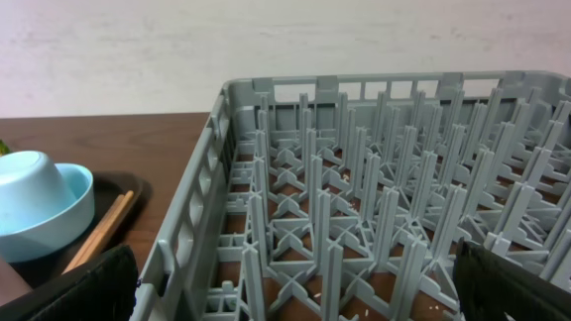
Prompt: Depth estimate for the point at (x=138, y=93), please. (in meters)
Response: About 0.592 m.

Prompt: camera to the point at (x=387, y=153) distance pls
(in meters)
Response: About 0.434 m.

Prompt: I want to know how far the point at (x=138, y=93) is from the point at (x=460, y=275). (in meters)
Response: About 0.618 m.

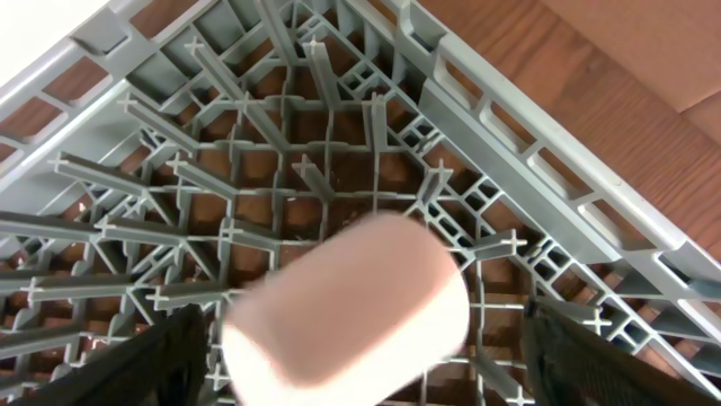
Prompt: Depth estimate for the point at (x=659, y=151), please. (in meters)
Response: About 0.276 m.

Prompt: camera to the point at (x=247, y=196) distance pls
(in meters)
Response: About 0.288 m.

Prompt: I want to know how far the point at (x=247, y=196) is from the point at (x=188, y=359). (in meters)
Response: About 0.206 m.

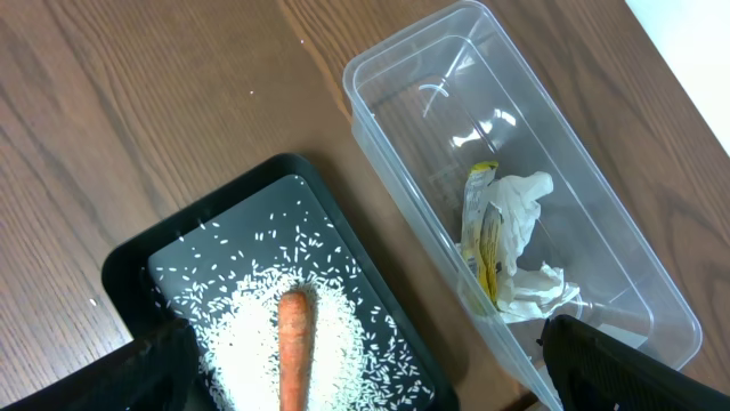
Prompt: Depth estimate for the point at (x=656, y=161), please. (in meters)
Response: About 0.403 m.

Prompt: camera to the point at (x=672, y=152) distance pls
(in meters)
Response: About 0.407 m.

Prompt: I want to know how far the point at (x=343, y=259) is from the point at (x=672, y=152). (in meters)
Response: About 0.382 m.

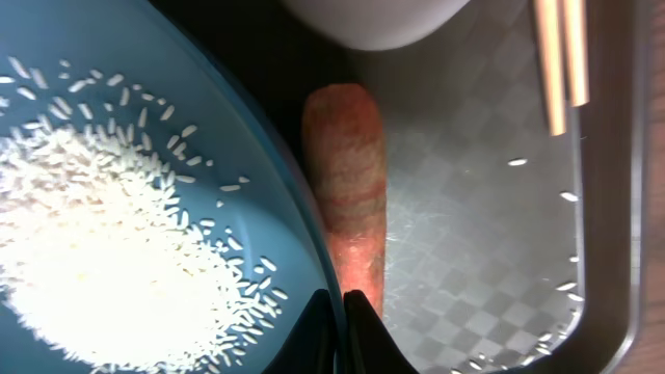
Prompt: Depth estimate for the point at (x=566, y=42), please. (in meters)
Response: About 0.113 m.

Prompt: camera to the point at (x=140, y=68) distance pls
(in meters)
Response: About 0.107 m.

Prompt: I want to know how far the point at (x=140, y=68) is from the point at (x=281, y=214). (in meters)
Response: About 0.065 m.

